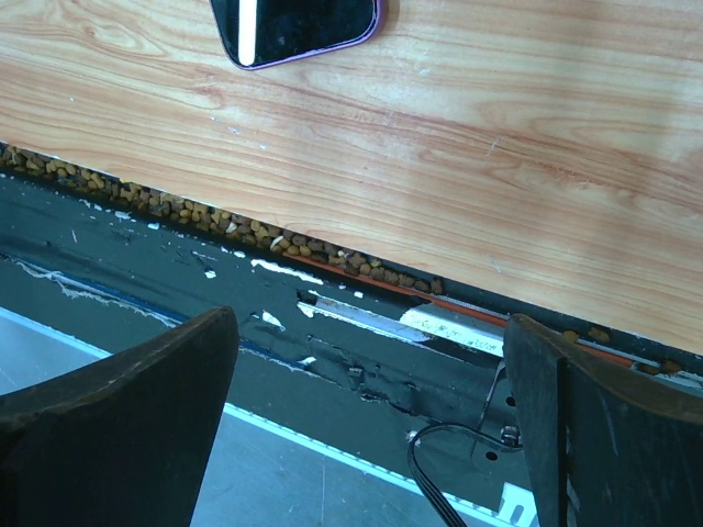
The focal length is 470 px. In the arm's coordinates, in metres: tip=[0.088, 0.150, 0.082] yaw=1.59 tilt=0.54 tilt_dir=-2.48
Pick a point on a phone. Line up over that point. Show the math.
Phone: at (277, 32)
Spot straight below the gripper: (429, 234)
Gap right in the picture ~ -0.059 m
Gap up in the picture ~ 0.082 m
Picture right, in the arm's axes = (cos(yaw), sin(yaw)) = (cos(1.59), sin(1.59)) = (-0.019, 1.000)
Picture up, in the arm's axes = (-sin(yaw), cos(yaw)) = (-1.000, -0.019)
Move = gap right * picture right + gap up * picture up = -0.059 * (-0.019, 1.000) + 0.082 * (-1.000, -0.019) = (-0.081, -0.061) m
Target = tip + move = (0.088, 0.150) + (-0.081, -0.061) = (0.007, 0.089) m
Length of the move = sqrt((-0.081)**2 + (-0.061)**2) = 0.101 m
Lined up before moving (within 0.02 m)? 0.101 >= 0.02, so no
